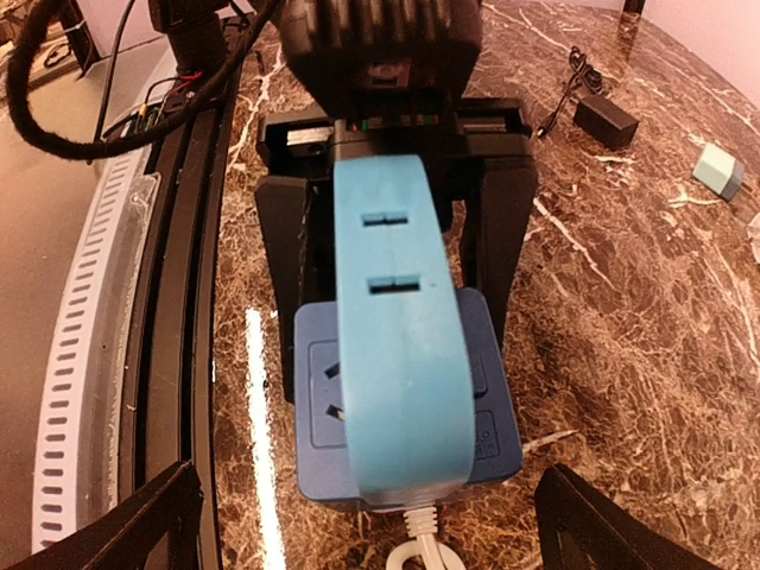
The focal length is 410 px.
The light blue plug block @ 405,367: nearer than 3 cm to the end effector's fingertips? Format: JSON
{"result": false}
